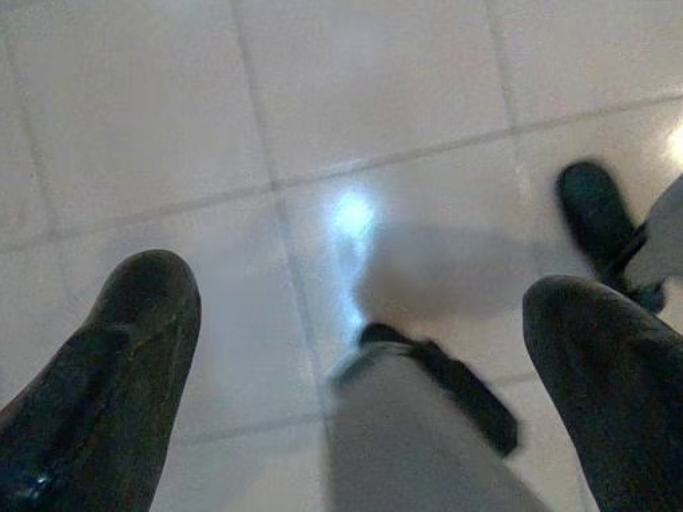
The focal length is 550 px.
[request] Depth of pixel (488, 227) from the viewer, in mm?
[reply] 629 millimetres.
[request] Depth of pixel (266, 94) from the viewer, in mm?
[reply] 636 millimetres.
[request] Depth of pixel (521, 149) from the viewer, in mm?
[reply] 623 millimetres.
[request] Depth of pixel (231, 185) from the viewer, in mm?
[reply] 644 millimetres.
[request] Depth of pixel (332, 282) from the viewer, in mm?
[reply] 642 millimetres.
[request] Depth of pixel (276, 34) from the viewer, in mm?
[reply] 631 millimetres.
